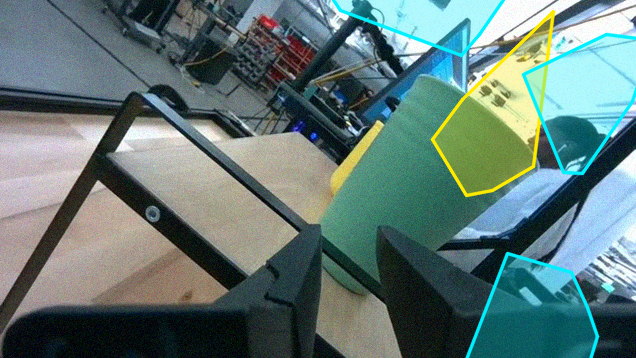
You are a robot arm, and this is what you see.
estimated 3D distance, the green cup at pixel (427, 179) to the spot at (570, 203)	670mm
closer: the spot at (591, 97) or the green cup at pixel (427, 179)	the green cup at pixel (427, 179)
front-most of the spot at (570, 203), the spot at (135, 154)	the spot at (135, 154)
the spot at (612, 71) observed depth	3231mm
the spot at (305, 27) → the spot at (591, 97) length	3452mm
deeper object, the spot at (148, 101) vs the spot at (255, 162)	the spot at (255, 162)
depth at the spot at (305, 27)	4078mm
